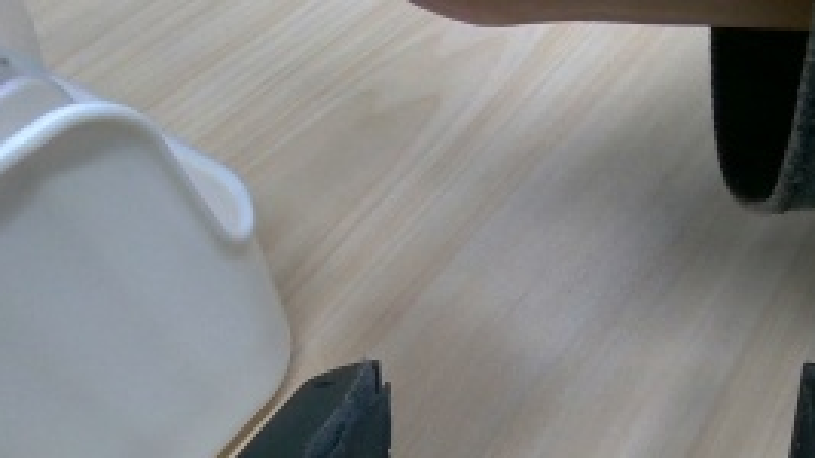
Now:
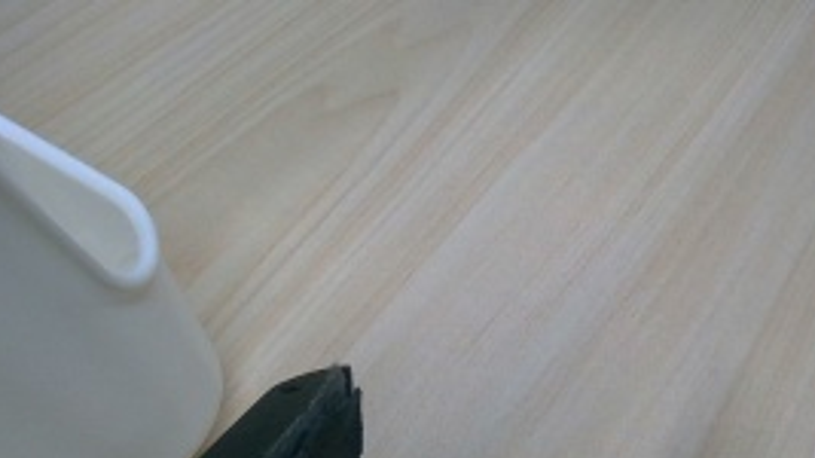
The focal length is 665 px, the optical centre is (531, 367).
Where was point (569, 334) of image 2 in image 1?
[592, 308]
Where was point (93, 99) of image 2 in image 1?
[169, 99]
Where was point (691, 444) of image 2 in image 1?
[699, 404]
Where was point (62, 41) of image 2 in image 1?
[141, 49]
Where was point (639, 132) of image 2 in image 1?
[658, 134]
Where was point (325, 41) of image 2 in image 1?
[374, 50]
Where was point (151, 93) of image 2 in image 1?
[220, 94]
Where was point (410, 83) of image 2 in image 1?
[451, 89]
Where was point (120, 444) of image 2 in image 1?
[212, 381]
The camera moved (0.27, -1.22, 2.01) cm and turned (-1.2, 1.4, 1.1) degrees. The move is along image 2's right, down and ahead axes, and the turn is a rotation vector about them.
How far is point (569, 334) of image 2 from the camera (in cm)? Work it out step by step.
Match in image 1: (592, 308)
Lens distortion: small
Without the rotation = (592, 308) rotated by (1.2, -1.4, -1.1) degrees = (574, 293)
Disparity in y = 293 - 334 = -41 px
Pixels from centre = 293 - 367 = -74 px
Depth = (focal length * move down - pixels from centre * move ahead) / disparity = (665 * (-1.22) - (-74) * 2.01) / (-41) = (-811.3 - (-148.74)) / (-41) = -662.56 / (-41) = 16.2 cm
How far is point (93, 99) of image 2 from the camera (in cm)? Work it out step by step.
Match in image 1: (169, 99)
Lens distortion: small
Without the rotation = (169, 99) rotated by (1.2, -1.4, -1.1) degrees = (139, 86)
Disparity in x = 139 - 93 = 46 px
Pixels from centre = 139 - 531 = -392 px
Depth = (focal length * move right - pixels from centre * move ahead) / disparity = (665 * 0.27 - (-392) * 2.01) / 46 = (179.55 - (-787.92)) / 46 = 967.47 / 46 = 21.0 cm
